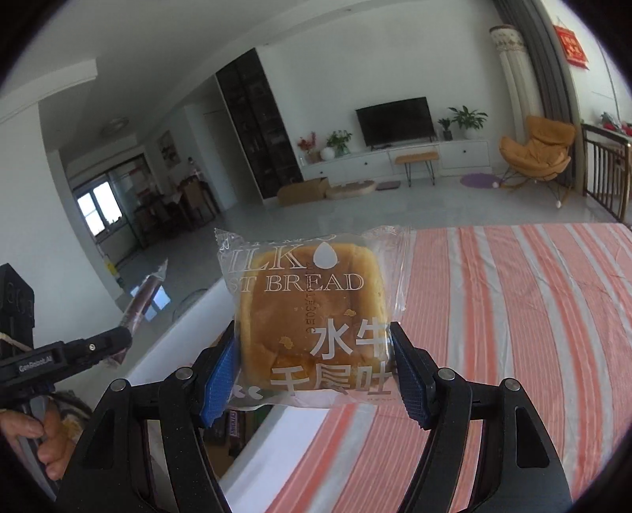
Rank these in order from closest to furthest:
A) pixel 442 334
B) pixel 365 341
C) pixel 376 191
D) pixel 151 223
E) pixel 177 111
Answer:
pixel 365 341
pixel 442 334
pixel 376 191
pixel 177 111
pixel 151 223

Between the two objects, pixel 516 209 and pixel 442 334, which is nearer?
pixel 442 334

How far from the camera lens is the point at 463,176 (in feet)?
7.116

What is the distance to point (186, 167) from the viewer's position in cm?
394.7

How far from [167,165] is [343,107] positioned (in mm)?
3670

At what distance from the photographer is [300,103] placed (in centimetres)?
269.0

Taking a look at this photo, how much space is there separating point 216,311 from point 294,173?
2974 millimetres

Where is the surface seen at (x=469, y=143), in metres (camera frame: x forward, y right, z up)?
(2.006, 1.693, 1.264)

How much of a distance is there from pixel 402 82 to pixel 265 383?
305.3 cm

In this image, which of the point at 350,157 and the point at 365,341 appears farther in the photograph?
the point at 350,157

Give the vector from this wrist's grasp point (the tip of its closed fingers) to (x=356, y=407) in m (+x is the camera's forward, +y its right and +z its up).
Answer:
(0.153, 0.058, -0.161)

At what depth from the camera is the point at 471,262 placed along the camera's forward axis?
438 millimetres

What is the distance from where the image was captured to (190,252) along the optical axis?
304.1 centimetres

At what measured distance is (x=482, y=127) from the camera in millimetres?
1899

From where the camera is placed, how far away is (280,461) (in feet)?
0.652

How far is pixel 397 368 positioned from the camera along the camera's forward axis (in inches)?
3.65

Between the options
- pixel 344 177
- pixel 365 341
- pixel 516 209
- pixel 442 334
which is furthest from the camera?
pixel 344 177

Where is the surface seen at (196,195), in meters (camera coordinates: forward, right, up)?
(3.730, -1.972, 1.118)

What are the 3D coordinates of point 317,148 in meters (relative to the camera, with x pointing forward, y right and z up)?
(2.960, 0.064, 1.474)

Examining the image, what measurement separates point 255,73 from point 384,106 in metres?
1.765

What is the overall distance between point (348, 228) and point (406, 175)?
3.725 ft

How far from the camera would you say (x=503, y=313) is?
30.7 cm

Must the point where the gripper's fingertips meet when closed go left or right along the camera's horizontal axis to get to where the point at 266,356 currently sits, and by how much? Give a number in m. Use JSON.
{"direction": "left", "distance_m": 0.021}

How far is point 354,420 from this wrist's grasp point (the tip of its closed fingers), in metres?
0.227

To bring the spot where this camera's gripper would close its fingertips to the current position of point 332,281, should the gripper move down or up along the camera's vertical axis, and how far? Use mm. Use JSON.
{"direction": "up", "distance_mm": 27}

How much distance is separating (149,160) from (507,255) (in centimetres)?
595.8

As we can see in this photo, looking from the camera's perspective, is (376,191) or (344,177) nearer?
(376,191)
